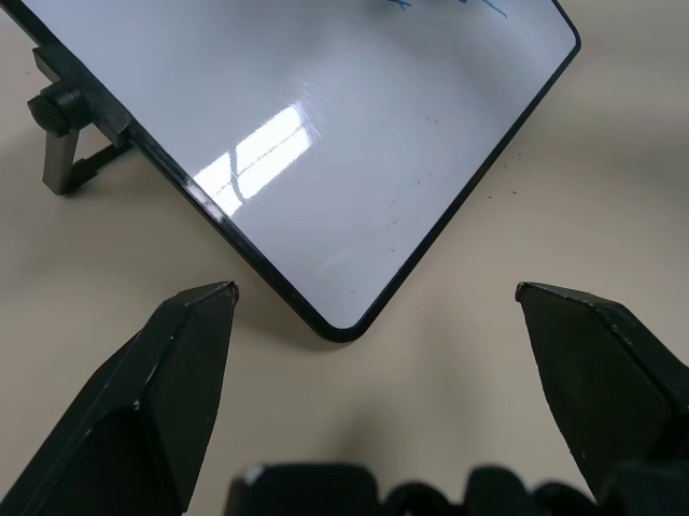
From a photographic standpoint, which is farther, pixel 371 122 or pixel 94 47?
pixel 371 122

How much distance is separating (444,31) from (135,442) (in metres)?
0.215

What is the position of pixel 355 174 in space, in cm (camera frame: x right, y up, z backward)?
(0.4, 3.3, -16.2)

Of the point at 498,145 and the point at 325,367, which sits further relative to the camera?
the point at 498,145

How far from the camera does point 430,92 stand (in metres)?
0.191

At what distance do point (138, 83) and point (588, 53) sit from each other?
0.892ft

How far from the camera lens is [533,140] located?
0.718 ft

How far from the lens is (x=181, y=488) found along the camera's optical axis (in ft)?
0.220

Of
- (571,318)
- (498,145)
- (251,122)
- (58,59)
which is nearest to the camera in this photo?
(571,318)

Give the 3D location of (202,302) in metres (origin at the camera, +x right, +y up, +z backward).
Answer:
(-0.027, -0.008, -0.080)

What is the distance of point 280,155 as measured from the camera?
149mm

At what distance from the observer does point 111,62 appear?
12.8cm

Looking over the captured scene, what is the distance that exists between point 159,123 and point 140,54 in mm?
24

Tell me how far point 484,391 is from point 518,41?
197mm

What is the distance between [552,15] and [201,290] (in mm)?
280

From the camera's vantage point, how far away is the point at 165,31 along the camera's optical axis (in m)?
0.139

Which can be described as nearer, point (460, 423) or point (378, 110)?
point (460, 423)

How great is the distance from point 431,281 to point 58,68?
0.460 feet

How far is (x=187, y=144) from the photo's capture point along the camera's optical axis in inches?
5.30

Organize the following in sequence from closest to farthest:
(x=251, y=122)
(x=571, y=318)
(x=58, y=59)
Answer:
1. (x=571, y=318)
2. (x=58, y=59)
3. (x=251, y=122)

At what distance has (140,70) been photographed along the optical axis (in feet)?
0.433

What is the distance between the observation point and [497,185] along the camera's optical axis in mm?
199

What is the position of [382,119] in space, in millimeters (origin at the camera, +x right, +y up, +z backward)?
(16, 58, -174)
